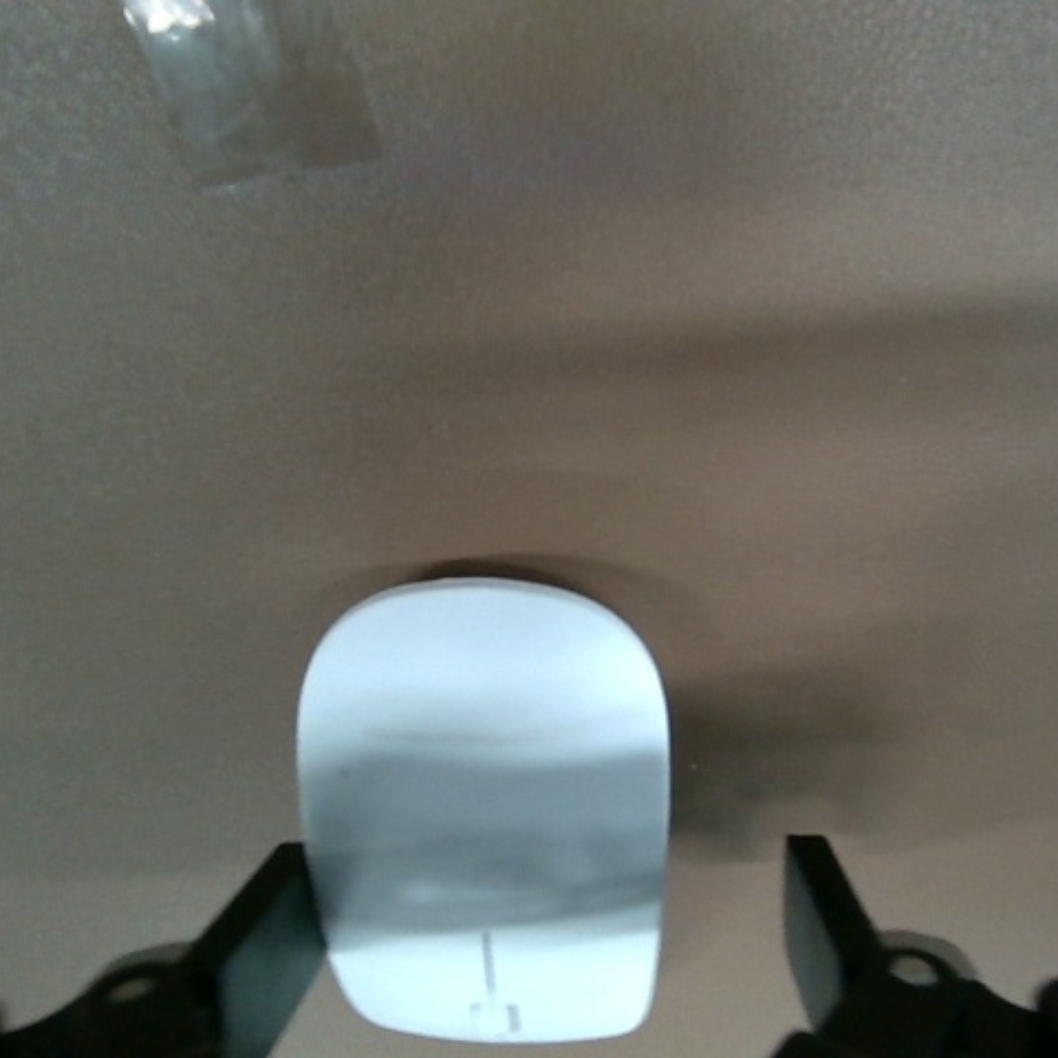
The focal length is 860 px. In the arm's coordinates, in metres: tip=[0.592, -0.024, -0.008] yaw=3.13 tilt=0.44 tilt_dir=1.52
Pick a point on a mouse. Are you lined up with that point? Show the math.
Mouse: pixel (486, 805)
Spot straight below the gripper: (557, 861)
Gap right in the image ≈ -0.009 m
Gap up in the image ≈ 0.032 m
Image right, in the arm's axes = (cos(yaw), sin(yaw)) = (cos(3.13), sin(3.13)) = (-1.000, 0.012)
Image up, in the arm's axes = (-sin(yaw), cos(yaw)) = (-0.012, -1.000)
Move = gap right * image right + gap up * image up = -0.009 * (-1.000, 0.012) + 0.032 * (-0.012, -1.000) = (0.009, -0.032) m
Goal = tip + move = (0.592, -0.024) + (0.009, -0.032) = (0.601, -0.056) m
Length of the move = sqrt(0.009^2 + (-0.032)^2) = 0.033 m
Lined up (within 0.02 m)? 0.033 >= 0.02, so no
